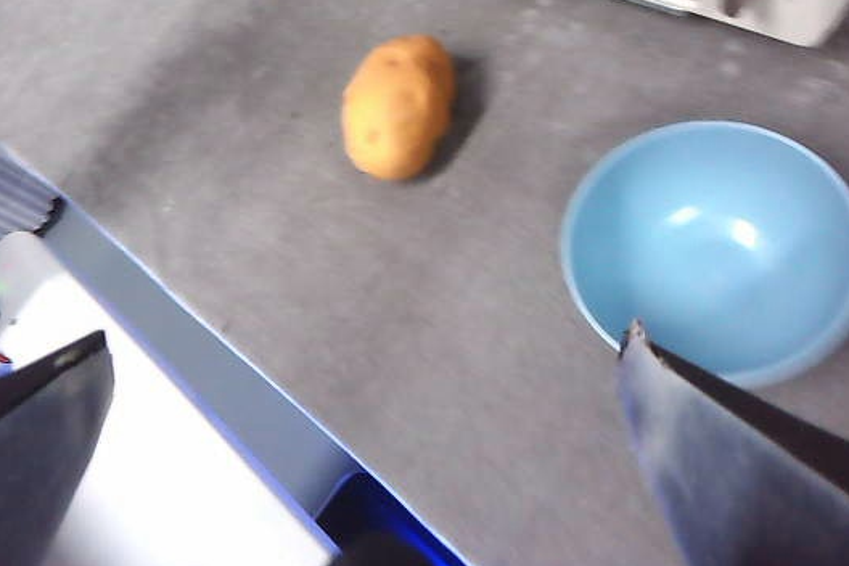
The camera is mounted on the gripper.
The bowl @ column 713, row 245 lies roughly 11.6 inches from the fingertips.
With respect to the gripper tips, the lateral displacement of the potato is 0.7 inches to the right.
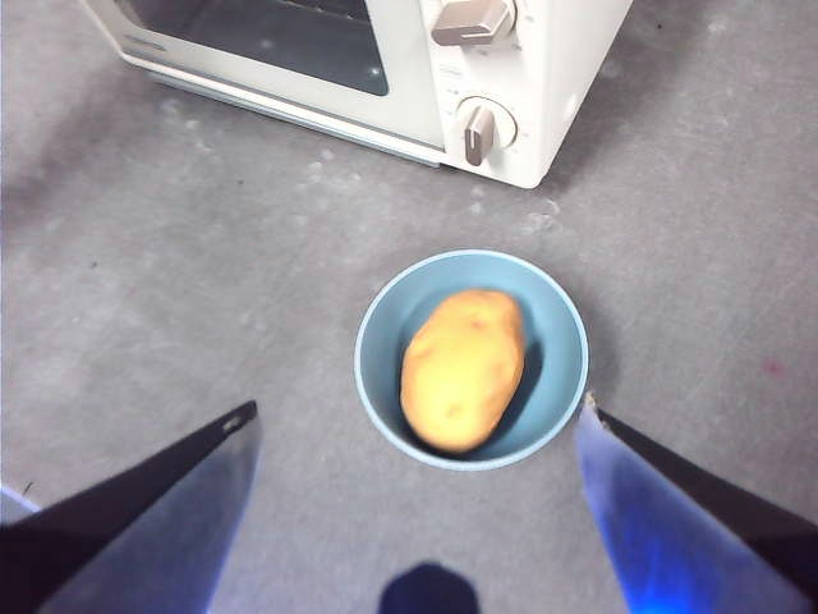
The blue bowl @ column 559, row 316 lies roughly 7.8 inches from the fingertips.
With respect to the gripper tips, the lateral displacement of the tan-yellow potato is 0.9 inches to the right.
